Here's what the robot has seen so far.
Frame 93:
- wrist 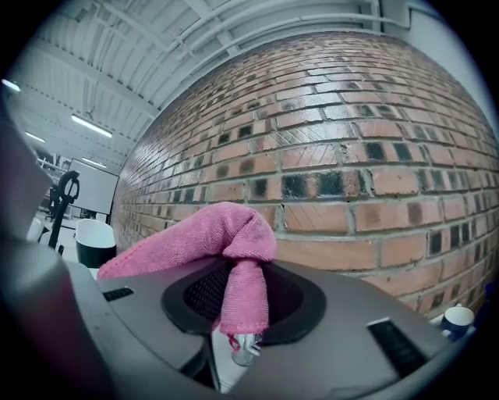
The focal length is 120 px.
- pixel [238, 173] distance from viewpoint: 291 mm.
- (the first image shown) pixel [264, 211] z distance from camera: 236 mm.
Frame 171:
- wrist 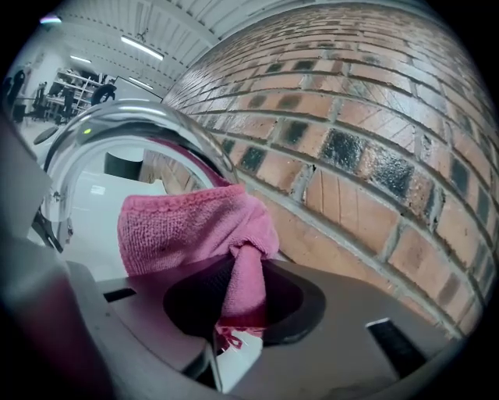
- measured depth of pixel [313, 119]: 137 mm.
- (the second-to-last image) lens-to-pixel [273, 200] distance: 232 mm.
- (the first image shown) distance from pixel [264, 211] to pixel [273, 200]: 31 mm.
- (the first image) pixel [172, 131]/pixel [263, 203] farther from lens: Pixel [172, 131].
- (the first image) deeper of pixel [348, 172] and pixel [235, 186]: Pixel [235, 186].
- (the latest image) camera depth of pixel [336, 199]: 113 mm.
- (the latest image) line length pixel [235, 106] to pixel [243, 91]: 52 mm.
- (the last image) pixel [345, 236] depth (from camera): 102 mm.
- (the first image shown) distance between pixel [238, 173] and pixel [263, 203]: 102 mm.
